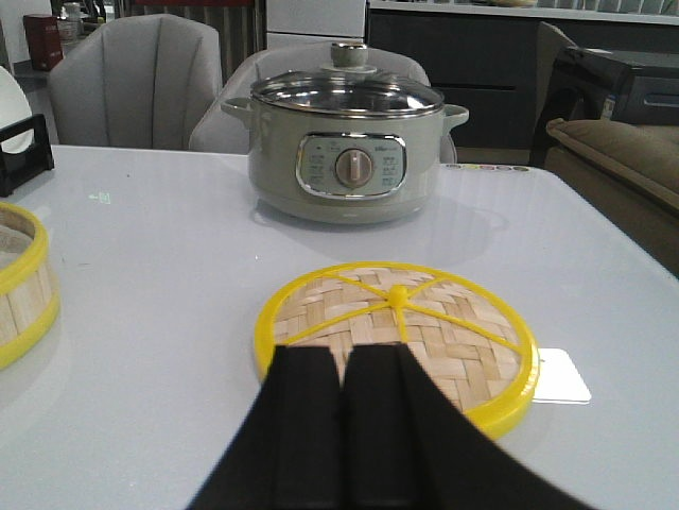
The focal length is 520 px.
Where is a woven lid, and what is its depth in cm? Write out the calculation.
Position in the image: (472, 344)
Edges: (270, 299), (537, 373)
Apparent size = sqrt((537 - 270)^2 + (373 - 299)^2) = 277 px
Real size ≈ 21.6 cm
Depth = focal length * real size / apparent size = 520 * 21.6 / 277 = 40.5 cm
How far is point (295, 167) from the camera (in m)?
0.58
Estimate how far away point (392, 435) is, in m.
0.09
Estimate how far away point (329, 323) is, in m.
0.39
